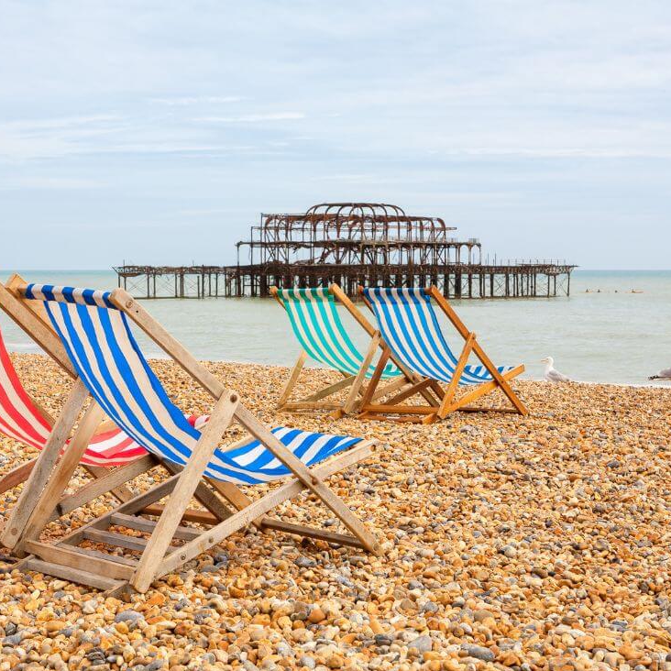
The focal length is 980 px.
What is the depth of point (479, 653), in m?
2.439
